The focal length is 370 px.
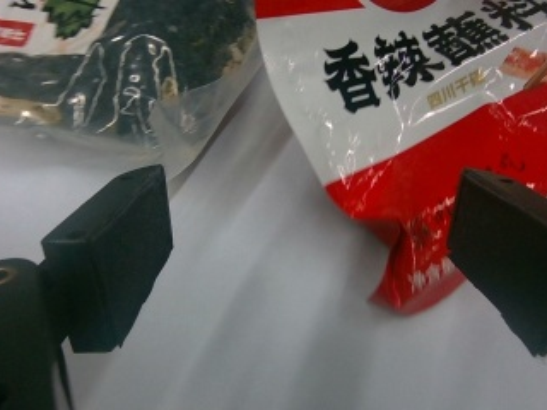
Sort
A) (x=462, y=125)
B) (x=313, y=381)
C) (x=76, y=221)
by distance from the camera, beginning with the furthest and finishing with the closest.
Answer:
(x=462, y=125), (x=313, y=381), (x=76, y=221)

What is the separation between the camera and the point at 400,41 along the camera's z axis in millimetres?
149

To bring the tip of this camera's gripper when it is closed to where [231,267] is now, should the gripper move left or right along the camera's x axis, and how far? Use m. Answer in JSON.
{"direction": "left", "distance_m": 0.024}

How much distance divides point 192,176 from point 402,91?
0.301 ft

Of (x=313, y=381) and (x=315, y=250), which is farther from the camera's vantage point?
(x=315, y=250)

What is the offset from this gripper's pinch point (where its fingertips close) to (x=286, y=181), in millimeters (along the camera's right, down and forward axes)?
(-3, -5, 51)

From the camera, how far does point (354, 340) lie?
12.6cm

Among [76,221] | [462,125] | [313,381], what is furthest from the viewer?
[462,125]

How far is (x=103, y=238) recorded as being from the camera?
0.073 m

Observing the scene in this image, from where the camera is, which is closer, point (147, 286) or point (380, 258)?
point (147, 286)

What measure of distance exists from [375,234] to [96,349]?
4.17 inches

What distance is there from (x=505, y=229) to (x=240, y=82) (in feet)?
0.420

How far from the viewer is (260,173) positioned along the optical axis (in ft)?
0.526

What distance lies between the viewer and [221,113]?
0.160m

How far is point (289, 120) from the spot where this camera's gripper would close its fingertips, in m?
0.031

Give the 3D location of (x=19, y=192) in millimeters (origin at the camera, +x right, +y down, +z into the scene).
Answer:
(-102, -5, 151)

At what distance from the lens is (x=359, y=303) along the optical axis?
13.3 cm

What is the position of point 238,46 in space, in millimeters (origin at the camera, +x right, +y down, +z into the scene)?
(-16, -74, 174)

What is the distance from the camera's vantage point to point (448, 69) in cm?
14.8

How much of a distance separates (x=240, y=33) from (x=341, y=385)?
0.157m

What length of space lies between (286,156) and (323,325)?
0.245 feet

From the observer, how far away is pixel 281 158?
0.165m

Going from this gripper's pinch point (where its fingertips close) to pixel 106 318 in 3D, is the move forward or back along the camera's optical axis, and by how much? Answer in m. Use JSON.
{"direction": "back", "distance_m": 0.033}

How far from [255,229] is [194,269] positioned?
28 millimetres

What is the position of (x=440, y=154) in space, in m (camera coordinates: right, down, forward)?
(0.063, -0.019, 0.137)

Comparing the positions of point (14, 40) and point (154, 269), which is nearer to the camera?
point (154, 269)

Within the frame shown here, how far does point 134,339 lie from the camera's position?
0.124m
